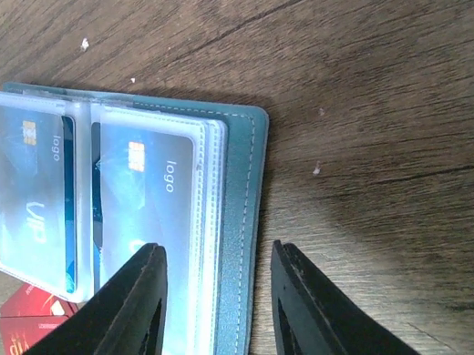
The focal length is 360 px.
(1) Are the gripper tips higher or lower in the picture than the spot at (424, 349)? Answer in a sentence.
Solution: In the picture, the gripper tips appear higher than the spot at (424, 349).
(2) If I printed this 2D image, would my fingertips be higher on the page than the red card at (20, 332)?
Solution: Yes.
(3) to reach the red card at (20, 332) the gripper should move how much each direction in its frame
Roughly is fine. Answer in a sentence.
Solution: The three-part move needed to put the fingertips on the red card at (20, 332) is 12 cm left, 13 cm down and 7 cm forward.
